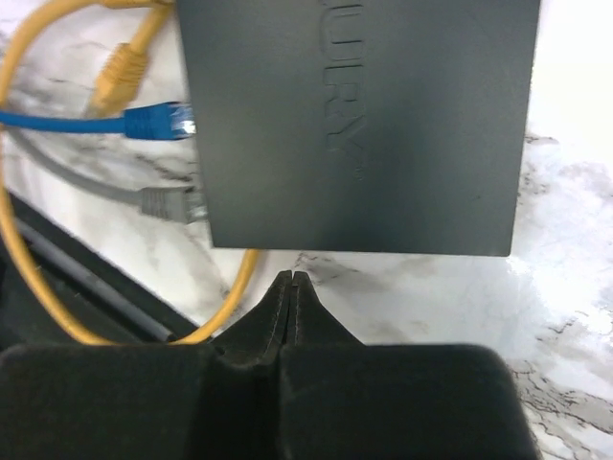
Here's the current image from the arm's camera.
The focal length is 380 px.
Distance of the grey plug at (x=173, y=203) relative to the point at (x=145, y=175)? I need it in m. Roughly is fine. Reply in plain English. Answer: The distance of the point at (x=145, y=175) from the grey plug at (x=173, y=203) is about 0.04 m.
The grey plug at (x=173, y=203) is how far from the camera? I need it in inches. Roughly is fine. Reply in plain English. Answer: The distance between the lens and the grey plug at (x=173, y=203) is 6 in.
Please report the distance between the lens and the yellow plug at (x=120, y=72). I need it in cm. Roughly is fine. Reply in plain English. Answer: In this image, the depth of the yellow plug at (x=120, y=72) is roughly 15 cm.
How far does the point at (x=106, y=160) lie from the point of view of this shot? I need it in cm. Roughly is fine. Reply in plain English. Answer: The point at (x=106, y=160) has a depth from the camera of 18 cm.
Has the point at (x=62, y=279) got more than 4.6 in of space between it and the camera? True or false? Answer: true
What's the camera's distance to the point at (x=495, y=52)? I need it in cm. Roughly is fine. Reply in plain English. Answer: In this image, the depth of the point at (x=495, y=52) is roughly 10 cm.
